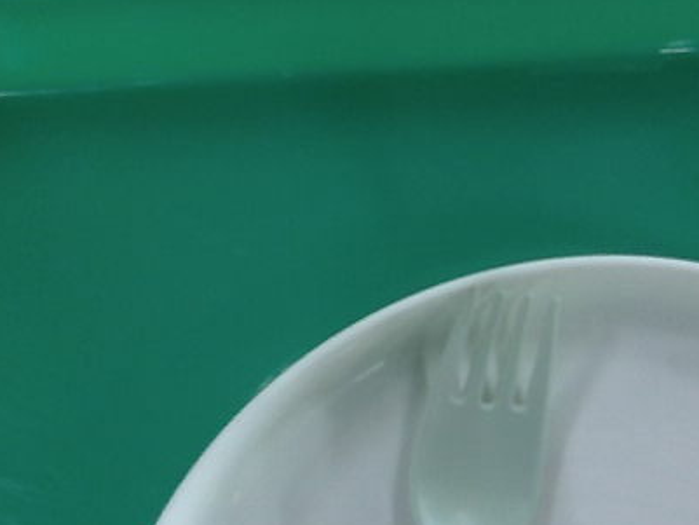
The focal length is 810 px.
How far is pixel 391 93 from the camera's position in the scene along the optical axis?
0.17m

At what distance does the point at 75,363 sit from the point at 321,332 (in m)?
0.05

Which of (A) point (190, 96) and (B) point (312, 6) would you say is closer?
(B) point (312, 6)

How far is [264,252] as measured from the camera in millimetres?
171

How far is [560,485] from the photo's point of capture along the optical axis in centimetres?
16.4

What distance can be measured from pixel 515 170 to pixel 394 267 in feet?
0.11

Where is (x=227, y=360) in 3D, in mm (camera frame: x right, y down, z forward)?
(-26, 20, 172)

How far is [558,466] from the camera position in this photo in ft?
0.54

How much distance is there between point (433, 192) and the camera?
0.17 metres

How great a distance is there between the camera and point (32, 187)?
172 mm

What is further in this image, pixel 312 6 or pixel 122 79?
pixel 122 79

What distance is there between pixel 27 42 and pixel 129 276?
0.165ft

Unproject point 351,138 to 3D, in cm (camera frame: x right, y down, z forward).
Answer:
(0.0, -2.6, 16.9)

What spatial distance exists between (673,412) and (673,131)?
5.8 cm

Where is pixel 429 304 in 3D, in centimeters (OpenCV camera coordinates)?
(1.6, 0.8, 15.7)

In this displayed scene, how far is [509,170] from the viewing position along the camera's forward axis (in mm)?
168

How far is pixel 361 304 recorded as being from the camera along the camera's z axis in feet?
0.56

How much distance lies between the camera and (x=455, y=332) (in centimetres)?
16.0

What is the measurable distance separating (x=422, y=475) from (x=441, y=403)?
0.59 inches

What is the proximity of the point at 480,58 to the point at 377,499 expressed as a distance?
3.65 inches

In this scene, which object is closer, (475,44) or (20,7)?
(20,7)
